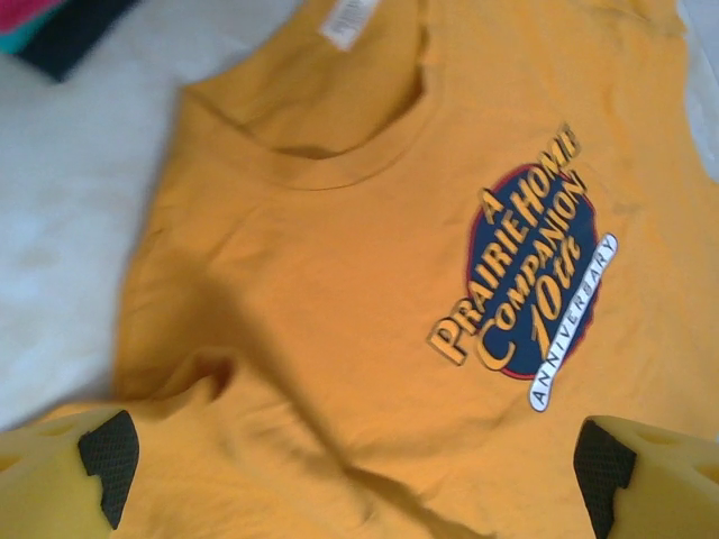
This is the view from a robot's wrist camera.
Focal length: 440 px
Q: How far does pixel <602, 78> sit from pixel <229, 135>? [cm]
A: As the crow flies, pixel <229, 135> to pixel <602, 78> is 32 centimetres.
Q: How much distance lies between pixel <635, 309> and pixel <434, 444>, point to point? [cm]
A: The 3D distance between pixel <635, 309> and pixel <434, 444> comes to 26 centimetres.
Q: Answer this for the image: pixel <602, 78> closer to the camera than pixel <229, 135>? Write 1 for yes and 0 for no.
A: 0
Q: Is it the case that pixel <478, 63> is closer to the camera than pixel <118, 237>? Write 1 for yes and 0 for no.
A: 0
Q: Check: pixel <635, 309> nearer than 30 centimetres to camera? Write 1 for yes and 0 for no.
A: 0
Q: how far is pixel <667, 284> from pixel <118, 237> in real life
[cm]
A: The distance of pixel <118, 237> from pixel <667, 284> is about 49 centimetres.
